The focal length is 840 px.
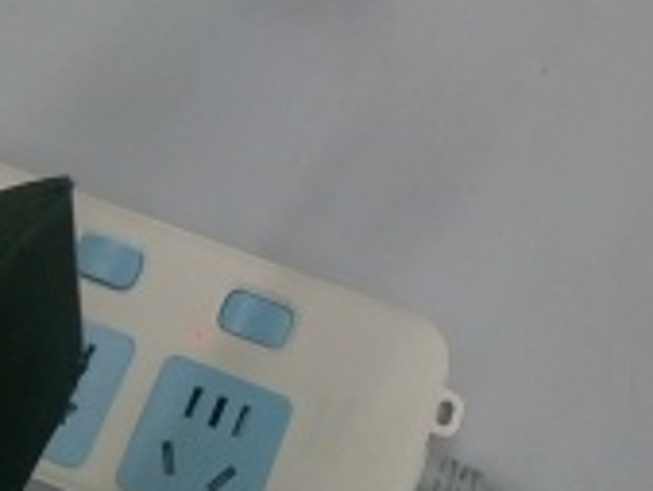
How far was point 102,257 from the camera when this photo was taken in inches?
8.60

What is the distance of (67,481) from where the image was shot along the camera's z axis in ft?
0.67

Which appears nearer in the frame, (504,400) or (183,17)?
(504,400)

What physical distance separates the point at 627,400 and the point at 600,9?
13.0 cm

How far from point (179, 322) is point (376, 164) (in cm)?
8.4

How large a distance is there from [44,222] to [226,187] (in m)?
0.17

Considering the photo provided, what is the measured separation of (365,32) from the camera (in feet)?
0.91

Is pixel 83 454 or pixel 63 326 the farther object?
pixel 83 454

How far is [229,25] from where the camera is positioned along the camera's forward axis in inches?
10.87

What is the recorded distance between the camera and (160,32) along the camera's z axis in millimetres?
274

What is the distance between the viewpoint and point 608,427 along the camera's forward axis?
24.0 cm

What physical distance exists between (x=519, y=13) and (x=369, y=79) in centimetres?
5.8

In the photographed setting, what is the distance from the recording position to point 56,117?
264mm

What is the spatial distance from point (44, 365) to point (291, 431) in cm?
12.5

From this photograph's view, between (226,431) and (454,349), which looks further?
(454,349)

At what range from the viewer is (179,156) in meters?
0.26

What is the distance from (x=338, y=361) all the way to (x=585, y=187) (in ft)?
0.34

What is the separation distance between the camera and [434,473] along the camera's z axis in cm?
21.5

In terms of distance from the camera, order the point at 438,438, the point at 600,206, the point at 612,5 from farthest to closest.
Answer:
the point at 612,5 → the point at 600,206 → the point at 438,438

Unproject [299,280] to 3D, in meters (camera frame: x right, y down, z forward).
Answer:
(-0.007, 0.009, 0.222)

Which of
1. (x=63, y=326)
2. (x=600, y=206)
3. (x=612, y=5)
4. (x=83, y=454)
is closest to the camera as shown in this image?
(x=63, y=326)

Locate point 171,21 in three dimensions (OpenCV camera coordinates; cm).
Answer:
(-5.2, -7.6, 27.6)

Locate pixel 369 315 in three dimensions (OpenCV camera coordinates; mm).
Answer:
(11, 18, 219)
